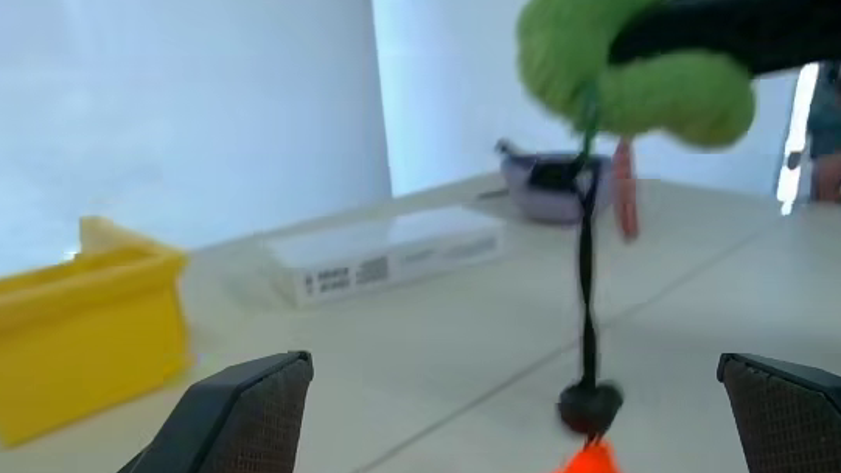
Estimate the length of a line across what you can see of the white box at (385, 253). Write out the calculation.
Real span ≈ 19.9 cm
Edges: (273, 275), (503, 231)
Apparent span = √((503 - 273)² + (275 - 231)²) = 234 px
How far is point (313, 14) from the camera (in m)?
0.837
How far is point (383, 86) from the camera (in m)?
0.931
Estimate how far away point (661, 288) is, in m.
0.474
